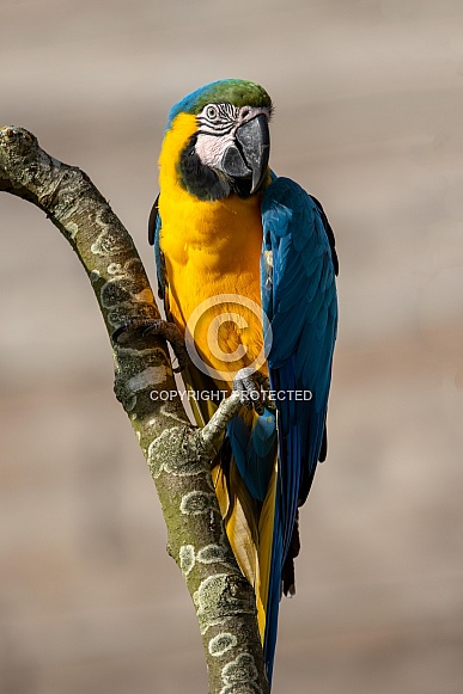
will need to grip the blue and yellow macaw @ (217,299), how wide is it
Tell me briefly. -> Best guess: 0.21 metres.
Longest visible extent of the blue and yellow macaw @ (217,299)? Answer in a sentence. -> I'd guess 0.78 metres.
